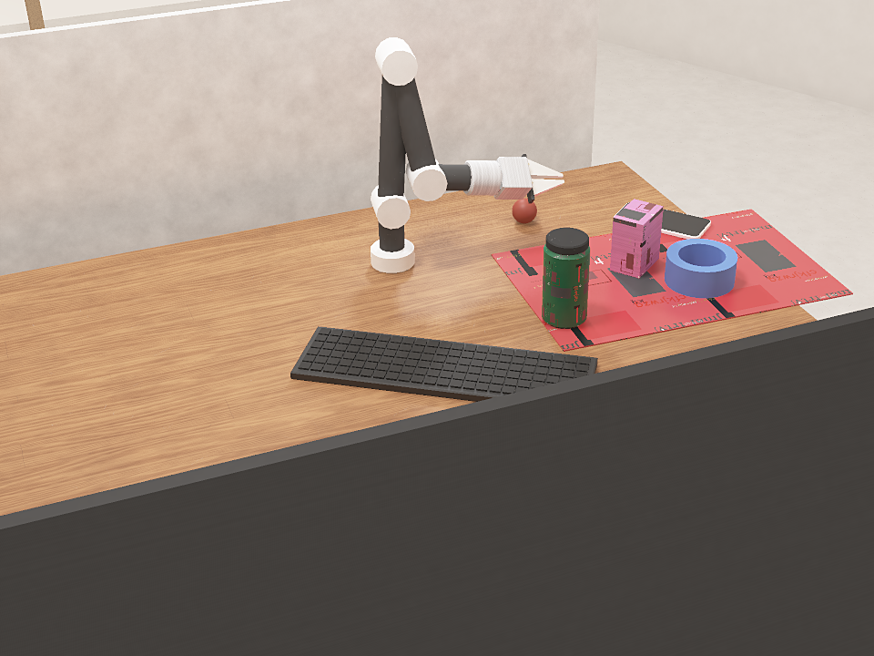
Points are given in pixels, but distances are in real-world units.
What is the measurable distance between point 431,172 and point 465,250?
216mm

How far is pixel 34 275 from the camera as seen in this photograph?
2088mm

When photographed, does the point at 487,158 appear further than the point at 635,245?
Yes

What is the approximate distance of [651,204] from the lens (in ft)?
6.701

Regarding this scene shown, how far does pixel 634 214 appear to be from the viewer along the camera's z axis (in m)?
2.013

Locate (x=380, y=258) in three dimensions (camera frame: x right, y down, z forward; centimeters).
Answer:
(-9.5, -11.6, 205.6)

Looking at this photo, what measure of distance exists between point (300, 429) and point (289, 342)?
0.227 meters

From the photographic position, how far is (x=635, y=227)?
199.3 centimetres

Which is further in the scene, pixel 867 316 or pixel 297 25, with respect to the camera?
pixel 297 25

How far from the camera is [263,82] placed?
2243 mm

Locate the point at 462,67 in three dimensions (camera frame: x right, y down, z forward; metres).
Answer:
(0.048, -0.500, 2.372)

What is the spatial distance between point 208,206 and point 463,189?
569 millimetres

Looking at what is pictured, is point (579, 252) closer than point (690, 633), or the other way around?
point (690, 633)

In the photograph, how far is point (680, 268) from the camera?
196.9 cm

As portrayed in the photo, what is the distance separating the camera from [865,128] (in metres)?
4.643

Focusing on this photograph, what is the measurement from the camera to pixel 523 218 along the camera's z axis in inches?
86.25

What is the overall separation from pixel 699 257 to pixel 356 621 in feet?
3.168
